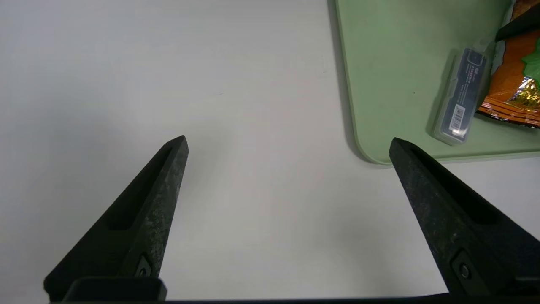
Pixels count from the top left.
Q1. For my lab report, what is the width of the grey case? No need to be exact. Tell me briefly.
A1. The breadth of the grey case is about 0.04 m.

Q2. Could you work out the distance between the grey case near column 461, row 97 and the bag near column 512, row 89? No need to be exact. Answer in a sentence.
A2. The bag lies at a distance from the grey case of about 0.05 m.

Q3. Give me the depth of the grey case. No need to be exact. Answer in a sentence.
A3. The grey case appears at a camera distance of 0.32 m.

